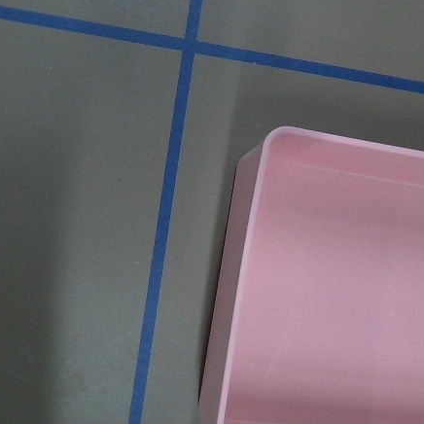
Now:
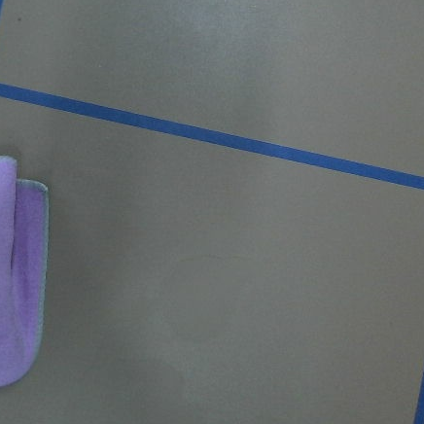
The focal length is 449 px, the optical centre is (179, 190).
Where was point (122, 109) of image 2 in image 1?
out of view
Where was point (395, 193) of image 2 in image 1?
[118, 48]
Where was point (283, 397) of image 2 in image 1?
[14, 255]
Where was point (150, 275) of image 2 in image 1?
out of view
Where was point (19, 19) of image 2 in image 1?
out of view
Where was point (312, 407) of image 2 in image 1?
[45, 264]
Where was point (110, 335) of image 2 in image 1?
out of view
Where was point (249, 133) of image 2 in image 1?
out of view
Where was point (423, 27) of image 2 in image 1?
out of view
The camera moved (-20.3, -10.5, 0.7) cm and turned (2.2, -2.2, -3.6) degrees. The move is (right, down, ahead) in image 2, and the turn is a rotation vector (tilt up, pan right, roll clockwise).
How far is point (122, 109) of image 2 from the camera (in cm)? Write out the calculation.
Same point in image 1: out of view, so can't triangulate
Depth ≈ 35.0 cm
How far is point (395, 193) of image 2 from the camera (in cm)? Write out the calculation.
Same point in image 1: (118, 48)
Lens distortion: small
Corrected for the turn = (118, 48) rotated by (-2.2, 2.2, 3.6) degrees = (144, 64)
Shift in x = 144 - 395 = -251 px
Pixels from centre = 144 - 179 = -35 px
Depth = (focal length · move right - pixels from centre · move ahead) / shift = (449 · (-20.3) - (-35) · 0.7) / (-251) = (-9114.7 - (-24.5)) / (-251) = -9090.2 / (-251) = 36.2 cm
